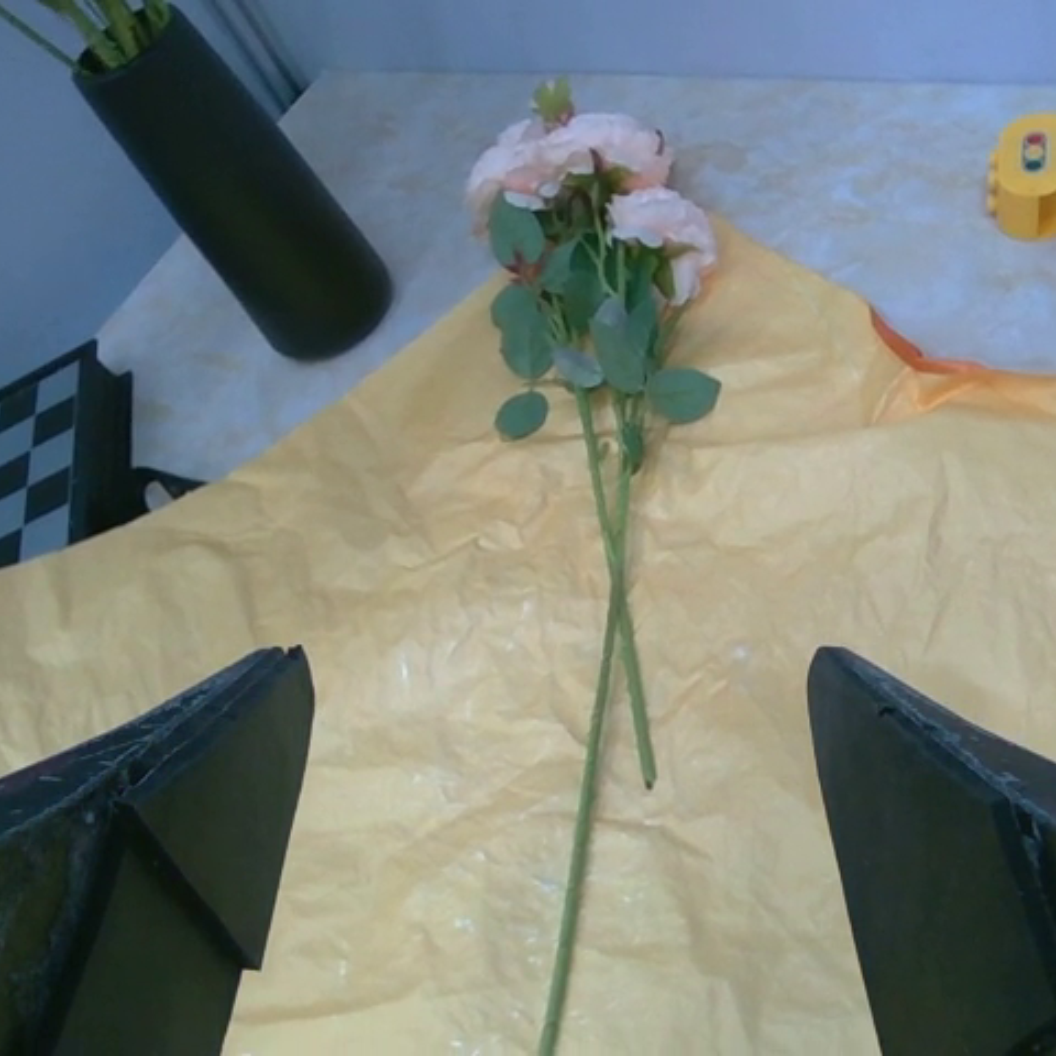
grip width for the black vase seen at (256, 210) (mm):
82
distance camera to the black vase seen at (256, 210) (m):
0.56
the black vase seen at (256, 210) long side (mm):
206
